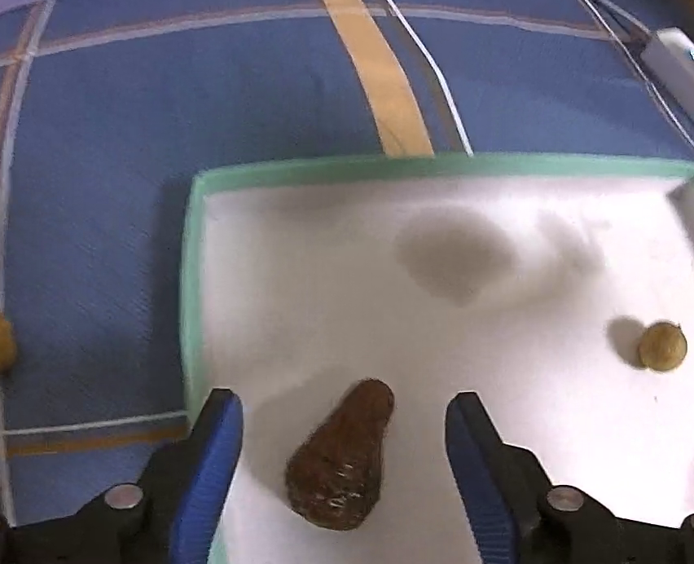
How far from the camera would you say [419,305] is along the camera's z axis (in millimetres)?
210

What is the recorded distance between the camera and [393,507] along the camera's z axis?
6.87 inches

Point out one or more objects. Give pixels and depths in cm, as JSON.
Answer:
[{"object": "dark brown pear-shaped fruit", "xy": [341, 466], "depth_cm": 15.4}, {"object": "tan fruit", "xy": [661, 345], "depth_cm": 19.8}]

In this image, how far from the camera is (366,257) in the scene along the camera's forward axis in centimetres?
21.6

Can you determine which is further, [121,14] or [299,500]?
[121,14]

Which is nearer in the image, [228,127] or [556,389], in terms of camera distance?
[556,389]

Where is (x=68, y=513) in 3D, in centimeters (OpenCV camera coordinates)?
(-10.6, 9.0, 15.6)

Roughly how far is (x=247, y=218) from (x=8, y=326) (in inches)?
4.46

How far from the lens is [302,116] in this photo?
239 millimetres

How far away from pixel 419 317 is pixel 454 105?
12.5 cm

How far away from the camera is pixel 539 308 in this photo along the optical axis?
21.9cm

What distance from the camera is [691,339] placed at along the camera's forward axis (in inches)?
8.85

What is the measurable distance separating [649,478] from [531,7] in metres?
0.334

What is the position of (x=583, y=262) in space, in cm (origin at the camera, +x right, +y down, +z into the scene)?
(12.0, -0.9, 23.3)

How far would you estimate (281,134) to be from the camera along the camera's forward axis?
233mm

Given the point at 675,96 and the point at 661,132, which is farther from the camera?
the point at 675,96

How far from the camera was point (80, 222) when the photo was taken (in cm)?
20.3

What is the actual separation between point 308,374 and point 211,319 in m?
0.044
